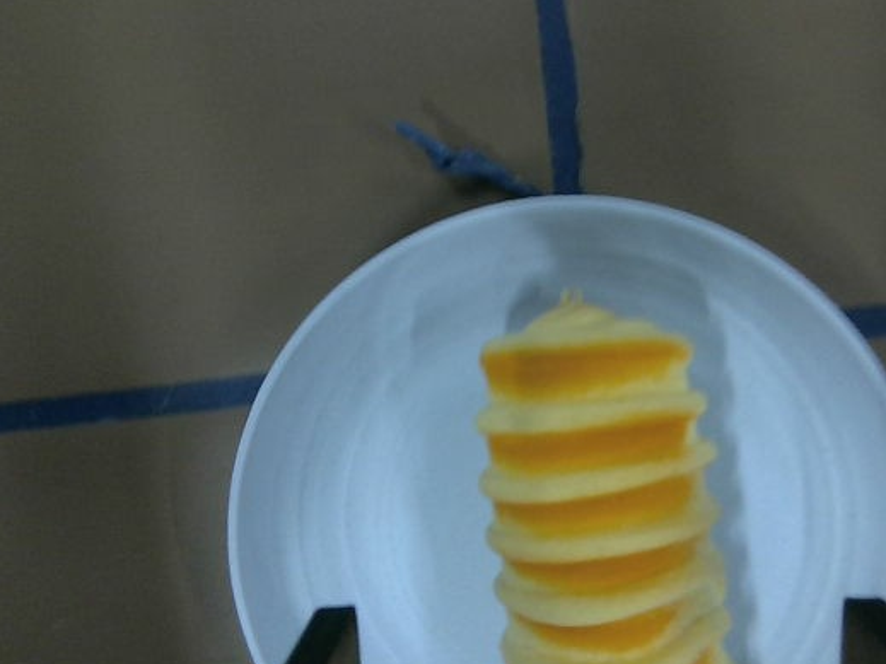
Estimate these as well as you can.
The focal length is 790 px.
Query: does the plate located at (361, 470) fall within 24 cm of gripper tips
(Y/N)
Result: Y
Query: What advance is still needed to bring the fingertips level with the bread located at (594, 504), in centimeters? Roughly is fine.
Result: 4 cm
